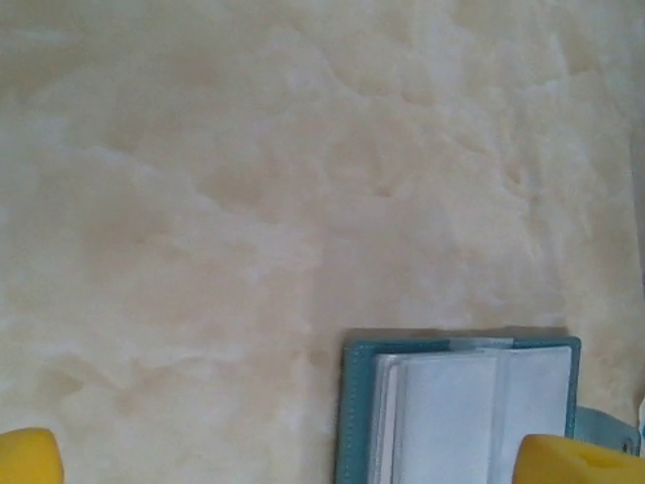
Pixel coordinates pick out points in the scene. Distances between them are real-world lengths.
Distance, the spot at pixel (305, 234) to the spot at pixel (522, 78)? 154 mm
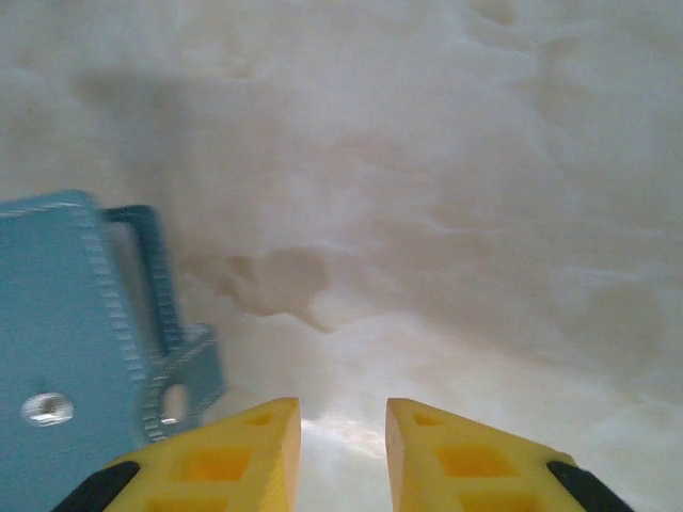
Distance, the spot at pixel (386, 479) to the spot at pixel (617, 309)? 91 mm
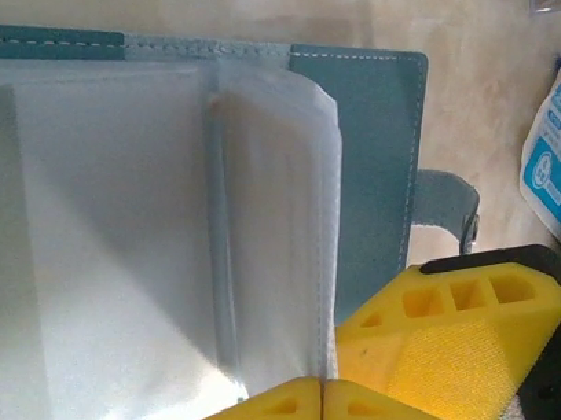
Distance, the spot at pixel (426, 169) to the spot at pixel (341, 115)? 70 mm
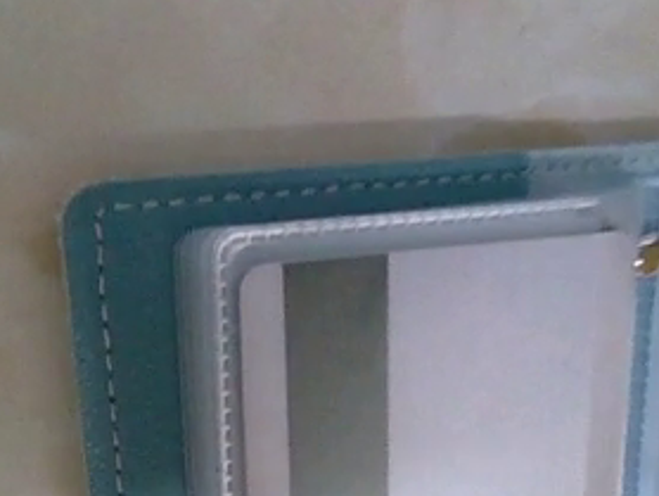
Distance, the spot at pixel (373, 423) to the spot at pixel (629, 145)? 53 mm
